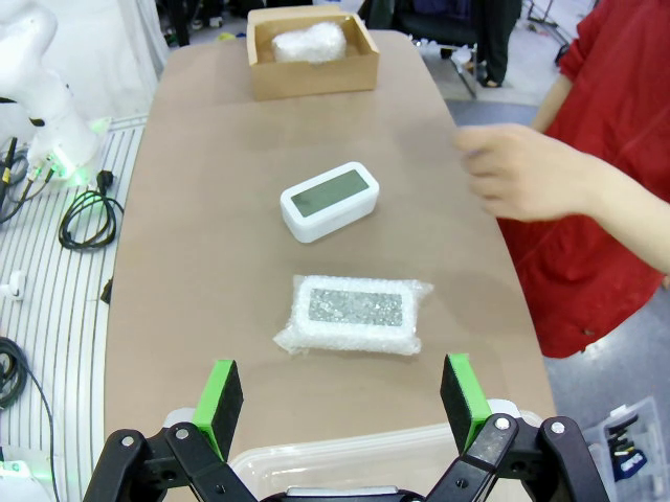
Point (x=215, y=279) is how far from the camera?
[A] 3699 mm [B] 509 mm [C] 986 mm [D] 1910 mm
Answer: [B] 509 mm
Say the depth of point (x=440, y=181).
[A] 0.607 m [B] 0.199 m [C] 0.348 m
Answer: [A] 0.607 m
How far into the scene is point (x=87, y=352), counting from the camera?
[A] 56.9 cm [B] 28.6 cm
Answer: [A] 56.9 cm
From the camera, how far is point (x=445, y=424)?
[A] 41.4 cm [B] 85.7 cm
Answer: [A] 41.4 cm
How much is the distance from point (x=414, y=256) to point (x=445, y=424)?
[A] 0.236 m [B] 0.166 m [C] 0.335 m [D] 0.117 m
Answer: [A] 0.236 m
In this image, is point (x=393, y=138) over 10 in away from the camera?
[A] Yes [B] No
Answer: [A] Yes
